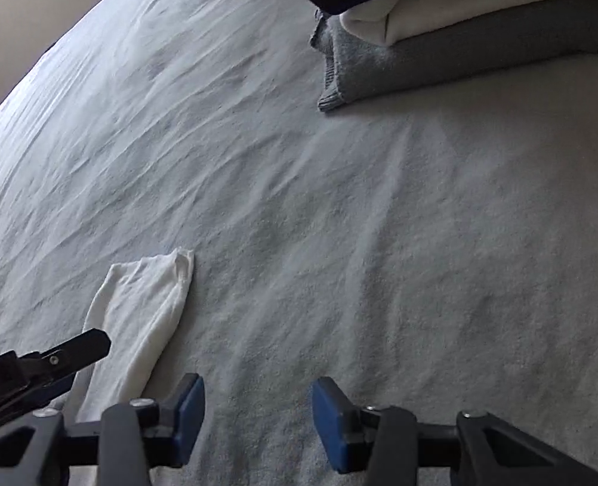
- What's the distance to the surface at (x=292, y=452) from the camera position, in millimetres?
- About 174 mm
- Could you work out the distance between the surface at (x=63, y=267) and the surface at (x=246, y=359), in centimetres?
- About 25.1 cm
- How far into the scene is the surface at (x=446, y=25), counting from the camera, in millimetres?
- About 218 mm
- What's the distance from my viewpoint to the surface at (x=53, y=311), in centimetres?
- About 34.1 cm
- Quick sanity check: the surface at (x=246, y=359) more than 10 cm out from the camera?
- Yes
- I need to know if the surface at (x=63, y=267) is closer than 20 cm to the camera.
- No
